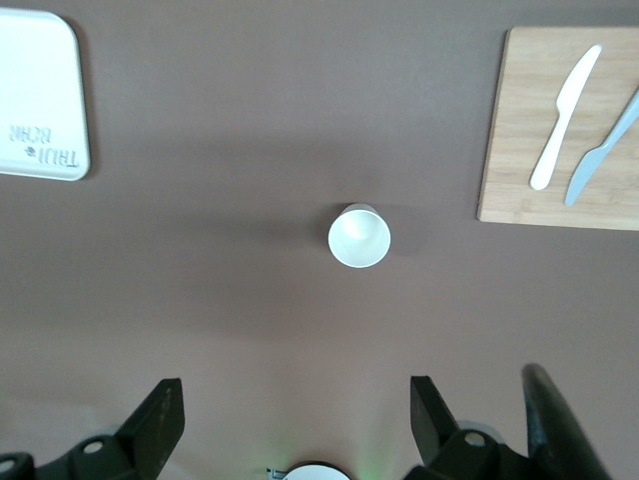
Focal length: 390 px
[request] how much do we shift the wrist sideways to center the fingers on the white cup near (x=360, y=234)
Answer in a sentence.
[reply] Lining my fingers up with the white cup near (x=360, y=234) takes a sideways move of 0.067 metres to the right.
[request] As viewed from the wrist camera, by how much is the white cup near (x=360, y=234) above or below the gripper's line? Answer in a sentence.
[reply] The up/down move of the end effector in its own frame that lines it up with the white cup near (x=360, y=234) is 0.027 metres up.
